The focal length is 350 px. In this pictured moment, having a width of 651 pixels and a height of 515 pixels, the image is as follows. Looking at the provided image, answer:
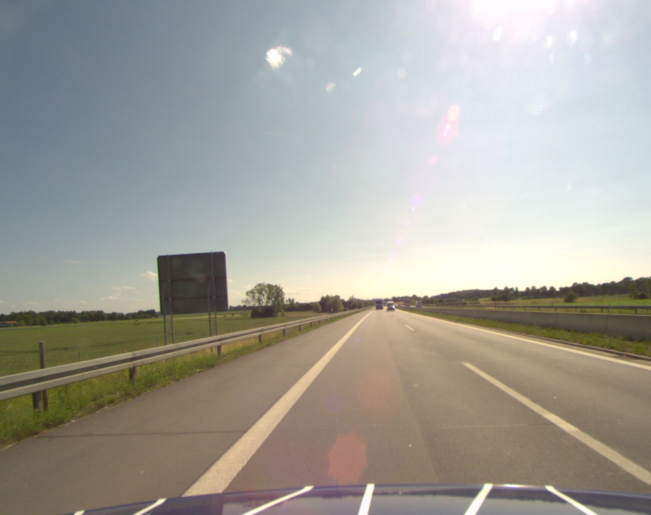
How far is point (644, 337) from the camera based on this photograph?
922 cm

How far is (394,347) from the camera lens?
12.9m

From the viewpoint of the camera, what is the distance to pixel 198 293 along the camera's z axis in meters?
14.7

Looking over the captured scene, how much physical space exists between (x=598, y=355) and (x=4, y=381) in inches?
793

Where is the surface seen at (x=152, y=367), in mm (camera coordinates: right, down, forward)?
(-3597, 2351, 7613)

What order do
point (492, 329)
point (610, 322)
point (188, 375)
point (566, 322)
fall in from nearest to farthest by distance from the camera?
point (188, 375) < point (610, 322) < point (566, 322) < point (492, 329)

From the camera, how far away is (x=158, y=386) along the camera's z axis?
7486 millimetres

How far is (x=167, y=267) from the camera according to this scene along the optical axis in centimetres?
1498

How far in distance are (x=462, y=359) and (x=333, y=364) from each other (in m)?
3.74

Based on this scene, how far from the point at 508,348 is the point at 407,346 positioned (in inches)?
145

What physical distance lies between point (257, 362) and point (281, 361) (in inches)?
29.0

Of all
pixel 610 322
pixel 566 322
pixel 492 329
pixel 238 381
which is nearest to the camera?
pixel 238 381

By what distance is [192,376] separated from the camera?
878 centimetres

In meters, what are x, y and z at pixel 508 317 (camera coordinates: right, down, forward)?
(11.45, 3.68, 20.27)

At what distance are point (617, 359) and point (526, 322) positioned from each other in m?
9.71

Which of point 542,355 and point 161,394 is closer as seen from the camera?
point 161,394

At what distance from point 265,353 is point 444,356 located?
6.50 metres

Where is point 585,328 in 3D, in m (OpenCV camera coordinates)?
(10.19, 2.70, 12.22)

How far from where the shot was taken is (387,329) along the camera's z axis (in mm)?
22044

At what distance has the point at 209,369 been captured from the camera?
9649 mm

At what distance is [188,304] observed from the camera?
14745 millimetres

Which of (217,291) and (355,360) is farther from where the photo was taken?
(217,291)
